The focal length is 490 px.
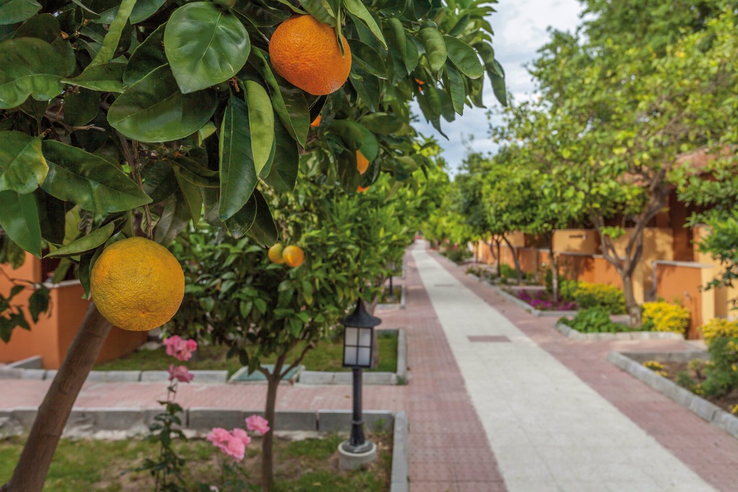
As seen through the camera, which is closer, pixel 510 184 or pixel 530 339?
pixel 530 339

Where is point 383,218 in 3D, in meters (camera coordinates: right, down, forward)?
(0.13, -0.25, 4.48)

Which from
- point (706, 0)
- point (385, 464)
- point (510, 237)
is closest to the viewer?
point (385, 464)

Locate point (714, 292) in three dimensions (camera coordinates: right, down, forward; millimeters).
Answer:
(6951, 935, 9922)

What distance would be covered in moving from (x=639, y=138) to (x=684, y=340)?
14.3 ft

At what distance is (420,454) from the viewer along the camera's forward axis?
5.50m

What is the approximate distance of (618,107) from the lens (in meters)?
9.15

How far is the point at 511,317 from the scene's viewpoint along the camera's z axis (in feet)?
47.6

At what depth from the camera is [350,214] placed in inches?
164

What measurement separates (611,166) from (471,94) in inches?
314

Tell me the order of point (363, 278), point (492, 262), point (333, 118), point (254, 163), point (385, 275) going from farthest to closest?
1. point (492, 262)
2. point (385, 275)
3. point (363, 278)
4. point (333, 118)
5. point (254, 163)

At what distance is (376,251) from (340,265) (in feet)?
1.43

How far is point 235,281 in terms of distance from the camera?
3994 millimetres

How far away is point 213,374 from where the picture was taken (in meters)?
8.23

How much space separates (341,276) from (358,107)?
6.80 feet

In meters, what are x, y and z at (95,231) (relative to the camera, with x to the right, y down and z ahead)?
(-0.55, -0.03, 0.98)

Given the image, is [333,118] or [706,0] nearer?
[333,118]

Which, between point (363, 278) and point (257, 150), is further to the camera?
point (363, 278)

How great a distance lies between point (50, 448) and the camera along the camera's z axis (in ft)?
6.77

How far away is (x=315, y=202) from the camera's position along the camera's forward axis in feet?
13.1

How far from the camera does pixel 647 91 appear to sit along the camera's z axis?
9297 millimetres

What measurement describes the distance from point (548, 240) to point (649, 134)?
846 cm

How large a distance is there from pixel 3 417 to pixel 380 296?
196 inches
